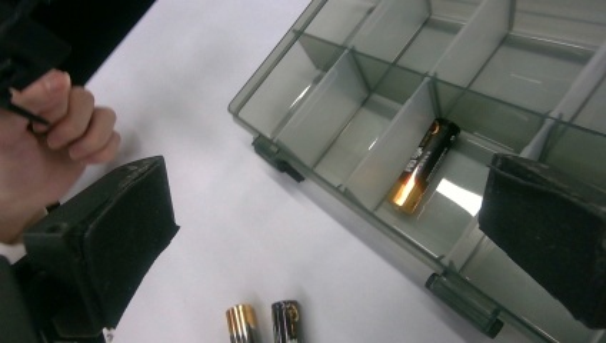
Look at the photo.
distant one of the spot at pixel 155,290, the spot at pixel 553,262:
spot at pixel 155,290
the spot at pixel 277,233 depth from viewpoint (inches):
7
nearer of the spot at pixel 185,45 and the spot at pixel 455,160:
spot at pixel 455,160
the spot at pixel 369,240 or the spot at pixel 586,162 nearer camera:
spot at pixel 586,162
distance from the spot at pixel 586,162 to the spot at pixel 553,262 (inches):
3
